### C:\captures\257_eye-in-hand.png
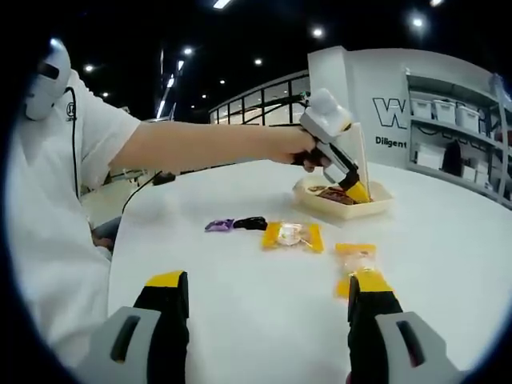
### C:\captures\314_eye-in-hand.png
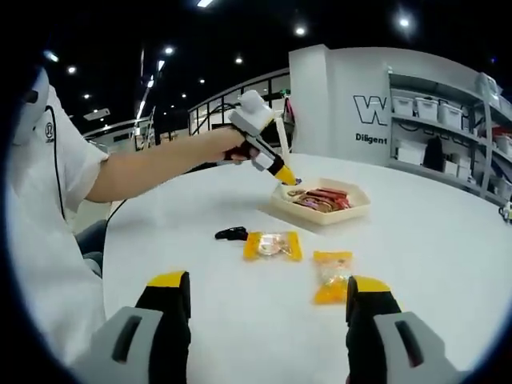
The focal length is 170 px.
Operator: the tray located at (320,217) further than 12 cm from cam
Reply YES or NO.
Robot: YES
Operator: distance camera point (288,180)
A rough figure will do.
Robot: 32 cm
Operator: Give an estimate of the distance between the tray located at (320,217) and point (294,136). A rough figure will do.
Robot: 266 cm
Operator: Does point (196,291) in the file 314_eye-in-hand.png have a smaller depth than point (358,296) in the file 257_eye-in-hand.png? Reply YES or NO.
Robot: NO
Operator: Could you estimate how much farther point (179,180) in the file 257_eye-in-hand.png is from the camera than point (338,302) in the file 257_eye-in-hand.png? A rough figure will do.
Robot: 46 cm
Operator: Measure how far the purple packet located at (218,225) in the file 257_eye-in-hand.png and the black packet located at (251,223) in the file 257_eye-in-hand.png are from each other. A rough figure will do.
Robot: 5 cm
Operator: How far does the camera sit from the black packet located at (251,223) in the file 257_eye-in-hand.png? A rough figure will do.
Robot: 24 cm
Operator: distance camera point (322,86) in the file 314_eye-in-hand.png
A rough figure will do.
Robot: 207 cm
